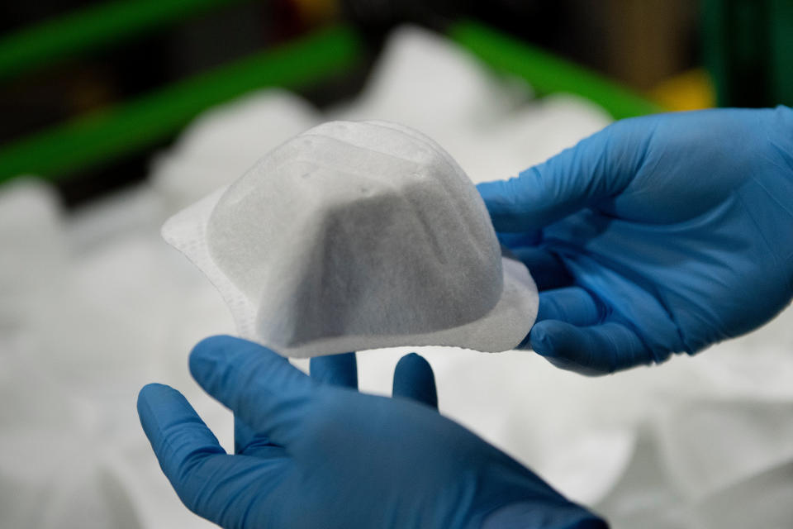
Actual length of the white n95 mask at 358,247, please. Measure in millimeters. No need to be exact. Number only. 140
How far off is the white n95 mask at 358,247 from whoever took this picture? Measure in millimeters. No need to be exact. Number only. 463
